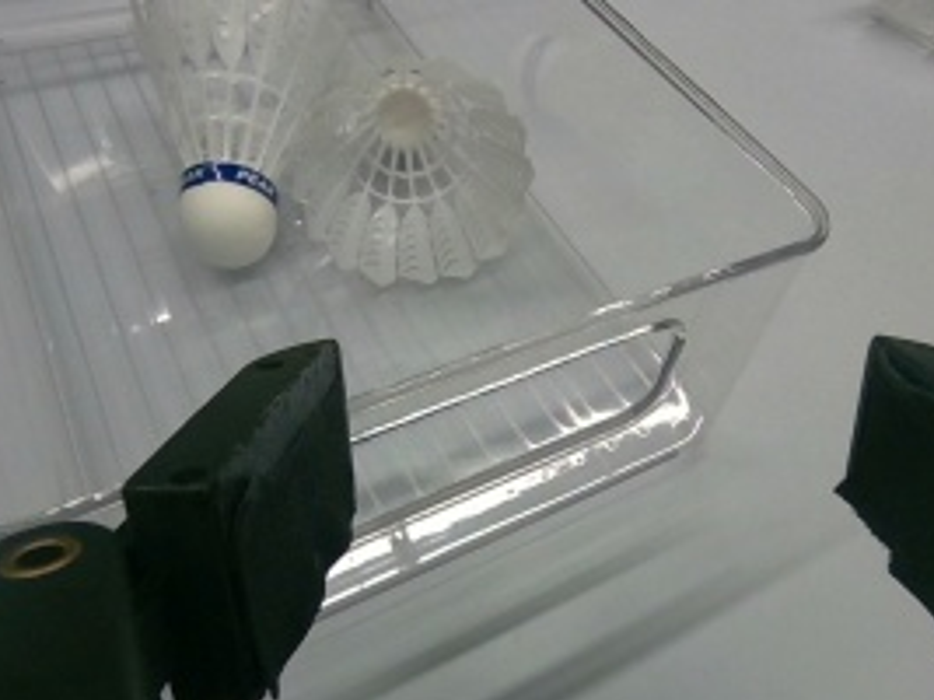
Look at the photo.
**For my lab report, what is the width of the white feathered shuttlecock @ (411, 162)? I need it in centimetres. Round it. Number only.**
7

**From where this photo was taken, how far away is the white feathered shuttlecock @ (411, 162)? I need it in centimetres. Round it. Number only.**
24

